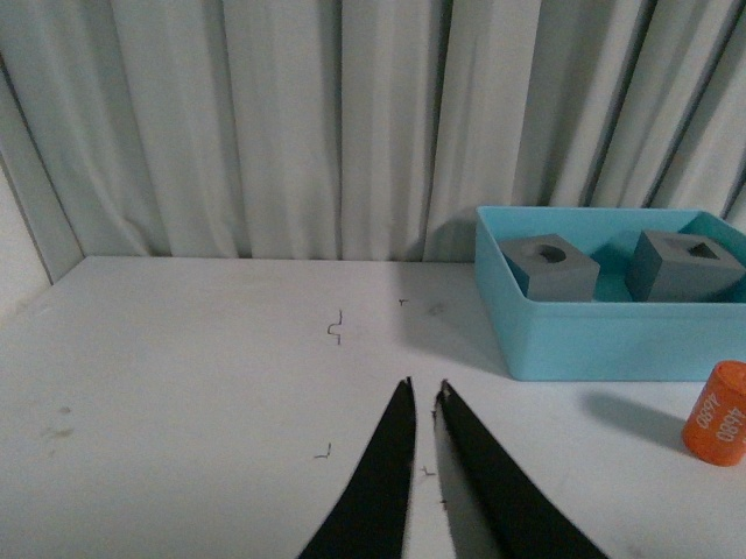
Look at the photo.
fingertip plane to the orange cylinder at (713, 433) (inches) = 7.5
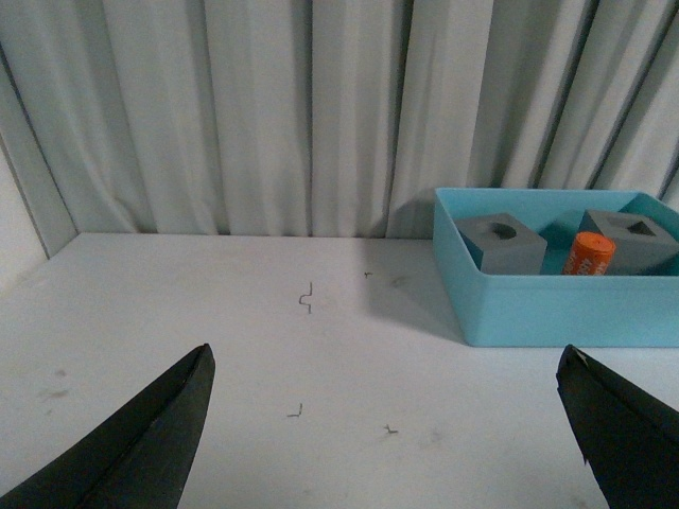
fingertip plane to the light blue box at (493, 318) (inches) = 11.2
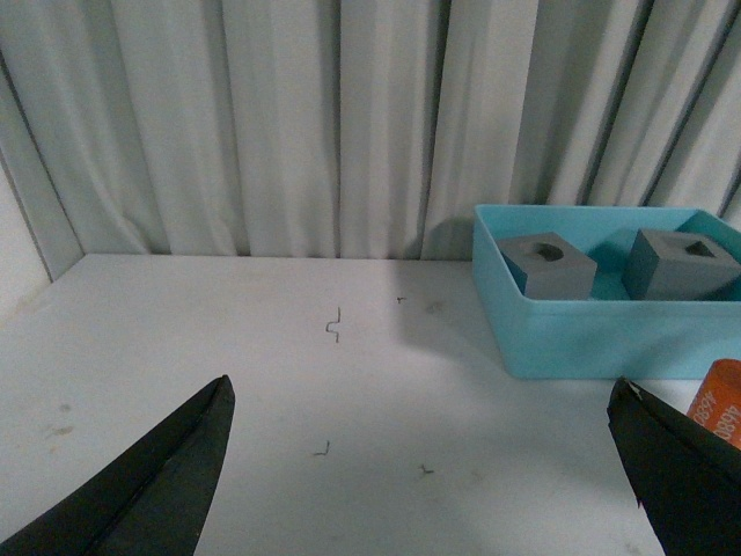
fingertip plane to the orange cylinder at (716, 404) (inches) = 7.6
